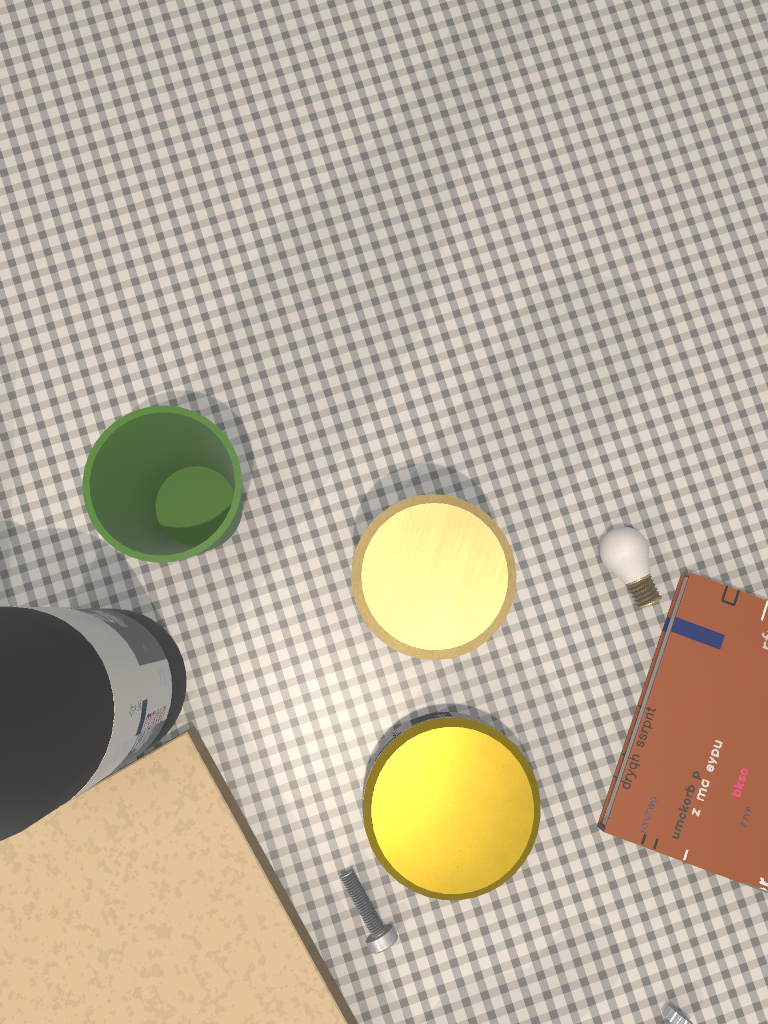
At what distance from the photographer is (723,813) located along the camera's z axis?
48.6cm

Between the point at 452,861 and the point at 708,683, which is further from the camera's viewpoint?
the point at 708,683

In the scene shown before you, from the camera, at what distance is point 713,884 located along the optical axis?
19.55 inches

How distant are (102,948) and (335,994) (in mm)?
113

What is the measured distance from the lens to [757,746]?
1.608ft

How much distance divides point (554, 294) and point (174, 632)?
0.268 metres

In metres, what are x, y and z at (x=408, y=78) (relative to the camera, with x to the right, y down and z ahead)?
(0.013, -0.237, 0.536)

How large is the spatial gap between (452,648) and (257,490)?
6.68 inches

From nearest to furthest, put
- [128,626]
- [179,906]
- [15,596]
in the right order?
[128,626] → [179,906] → [15,596]

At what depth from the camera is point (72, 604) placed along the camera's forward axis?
0.502m

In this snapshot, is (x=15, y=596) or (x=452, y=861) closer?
(x=452, y=861)

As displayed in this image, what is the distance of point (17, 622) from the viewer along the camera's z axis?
0.314 m

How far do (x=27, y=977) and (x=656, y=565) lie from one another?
0.367 metres

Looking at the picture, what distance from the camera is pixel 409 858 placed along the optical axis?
460 millimetres

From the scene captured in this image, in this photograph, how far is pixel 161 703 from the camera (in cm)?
43.7

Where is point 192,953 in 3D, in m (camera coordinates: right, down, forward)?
(-0.090, 0.209, 0.463)

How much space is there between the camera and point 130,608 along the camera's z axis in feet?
1.649
